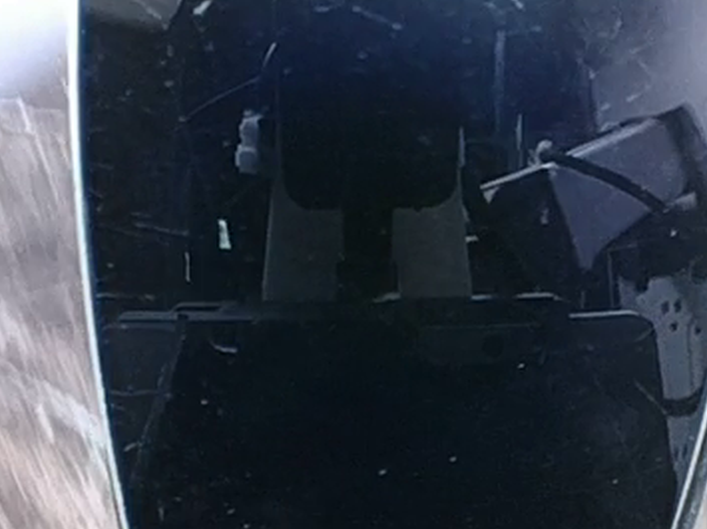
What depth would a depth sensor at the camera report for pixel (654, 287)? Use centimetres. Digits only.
7.0

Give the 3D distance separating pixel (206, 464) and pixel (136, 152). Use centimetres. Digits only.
3.6

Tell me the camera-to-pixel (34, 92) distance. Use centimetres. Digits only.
58.6

